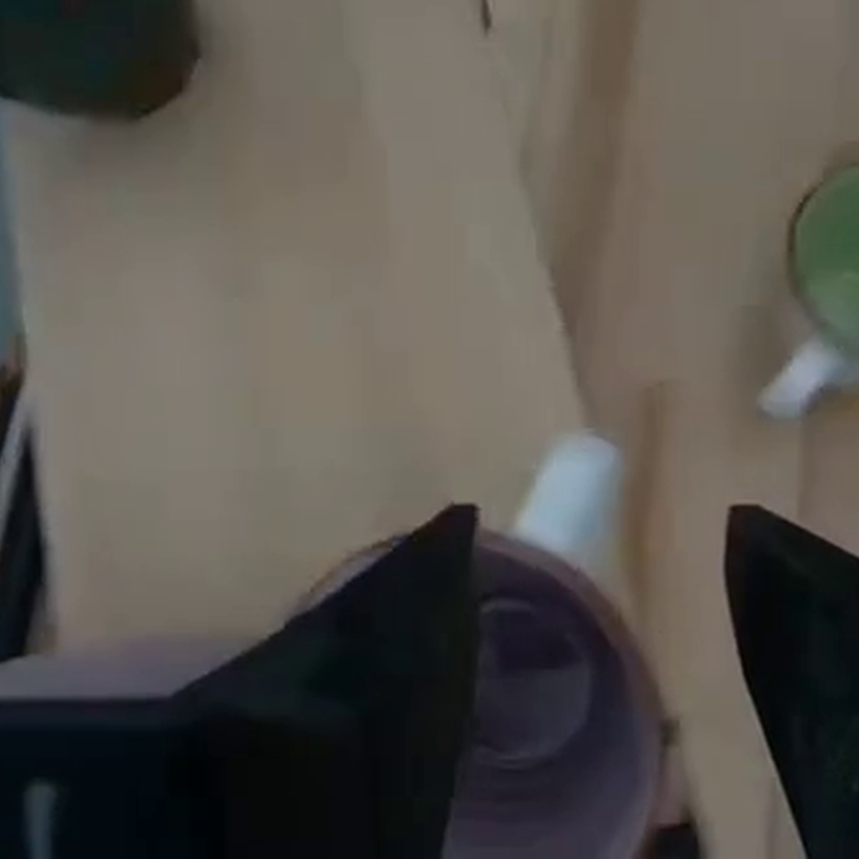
After rotating the frame by 180°, which direction from the teal mug at (42, 21), right or left, would you look to find the white handle at (819, 367)?
[A] right
[B] left
B

Reading this photo left to right like a line of text, which comes first, the white handle at (819, 367) or the teal mug at (42, 21)?
[A] the white handle
[B] the teal mug
B

If the photo were flipped upside down, which of the white handle at (819, 367) or the teal mug at (42, 21) would end up nearer the bottom edge?
[A] the white handle
[B] the teal mug
B

